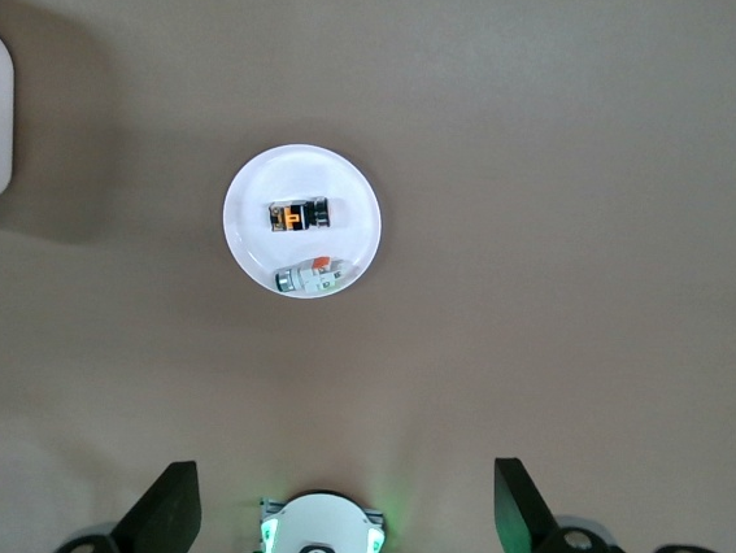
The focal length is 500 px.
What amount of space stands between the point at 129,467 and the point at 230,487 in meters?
0.153

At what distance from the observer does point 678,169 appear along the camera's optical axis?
0.568m

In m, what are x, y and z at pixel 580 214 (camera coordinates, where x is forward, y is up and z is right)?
(0.591, 0.073, 0.253)

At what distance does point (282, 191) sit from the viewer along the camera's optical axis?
587 millimetres

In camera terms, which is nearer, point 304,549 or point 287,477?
point 304,549

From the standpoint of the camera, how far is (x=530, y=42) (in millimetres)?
530

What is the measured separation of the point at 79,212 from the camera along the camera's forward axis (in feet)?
2.013

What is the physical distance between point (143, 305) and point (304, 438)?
0.936 feet

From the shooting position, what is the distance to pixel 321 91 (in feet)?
1.823

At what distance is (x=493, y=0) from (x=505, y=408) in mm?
502

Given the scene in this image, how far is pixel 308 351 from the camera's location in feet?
2.190

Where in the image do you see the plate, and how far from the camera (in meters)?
[351, 191], 0.583 meters

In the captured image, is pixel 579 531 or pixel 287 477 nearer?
pixel 579 531

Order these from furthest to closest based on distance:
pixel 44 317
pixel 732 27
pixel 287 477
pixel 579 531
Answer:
1. pixel 287 477
2. pixel 44 317
3. pixel 732 27
4. pixel 579 531

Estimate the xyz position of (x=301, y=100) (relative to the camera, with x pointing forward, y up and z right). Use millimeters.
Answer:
(560, 194, -73)

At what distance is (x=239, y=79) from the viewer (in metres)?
0.555

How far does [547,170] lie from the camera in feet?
1.889

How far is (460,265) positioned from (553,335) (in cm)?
15.9
